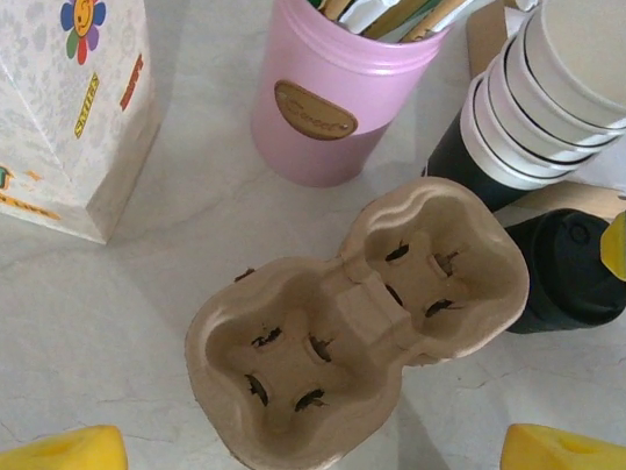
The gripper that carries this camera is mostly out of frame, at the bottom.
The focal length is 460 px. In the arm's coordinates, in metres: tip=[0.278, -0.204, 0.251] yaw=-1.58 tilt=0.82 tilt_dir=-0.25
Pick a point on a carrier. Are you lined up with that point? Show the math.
Carrier: at (351, 335)
Going straight down, the gripper lands at: (236, 443)
Error right in the image ~ 0.063 m
Error up in the image ~ 0.059 m
Image right, in the arm's axes = (cos(yaw), sin(yaw)) = (cos(-1.58), sin(-1.58)) = (-0.009, -1.000)
Image up, in the arm's axes = (-sin(yaw), cos(yaw)) = (1.000, -0.009)
Move = error right * image right + error up * image up = 0.063 * (-0.009, -1.000) + 0.059 * (1.000, -0.009) = (0.058, -0.064) m
Goal = tip + move = (0.278, -0.204) + (0.058, -0.064) = (0.336, -0.268) m
Distance to move = sqrt(0.058**2 + (-0.064)**2) = 0.086 m
Lined up (within 0.02 m)? 0.086 >= 0.02, so no
